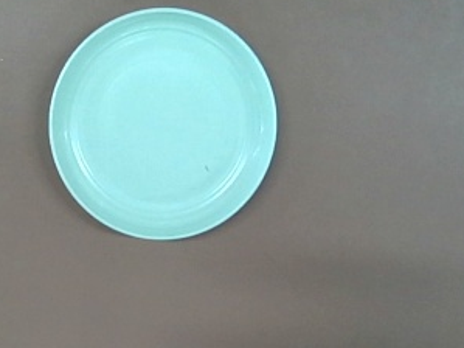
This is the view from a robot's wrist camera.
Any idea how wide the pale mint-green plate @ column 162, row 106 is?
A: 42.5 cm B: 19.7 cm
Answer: B
